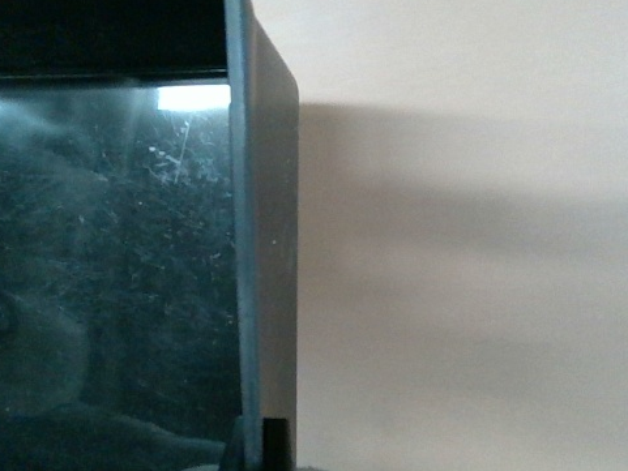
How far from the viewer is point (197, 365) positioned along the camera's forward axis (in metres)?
0.231

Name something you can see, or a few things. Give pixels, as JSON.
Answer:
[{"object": "box wall", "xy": [269, 213]}]

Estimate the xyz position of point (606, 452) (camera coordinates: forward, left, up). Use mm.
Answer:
(306, -180, -134)

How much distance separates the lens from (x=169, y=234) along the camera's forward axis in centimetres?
22.1

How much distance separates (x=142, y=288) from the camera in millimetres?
228

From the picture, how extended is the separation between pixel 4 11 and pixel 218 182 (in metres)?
0.094

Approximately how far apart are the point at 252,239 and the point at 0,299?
184 mm

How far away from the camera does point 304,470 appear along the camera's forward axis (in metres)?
0.153

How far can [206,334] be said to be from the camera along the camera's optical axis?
228 millimetres

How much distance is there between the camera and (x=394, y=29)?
0.262 m

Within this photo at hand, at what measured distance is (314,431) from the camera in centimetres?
32.1

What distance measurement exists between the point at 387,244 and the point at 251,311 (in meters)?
0.178

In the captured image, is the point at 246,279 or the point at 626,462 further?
the point at 626,462

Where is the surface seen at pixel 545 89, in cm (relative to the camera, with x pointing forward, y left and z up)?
(26.2, -11.6, 7.4)

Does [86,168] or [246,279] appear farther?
[86,168]

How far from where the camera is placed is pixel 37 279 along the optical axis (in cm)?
23.3

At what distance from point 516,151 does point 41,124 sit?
0.757 feet

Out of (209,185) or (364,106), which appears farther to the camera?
(364,106)
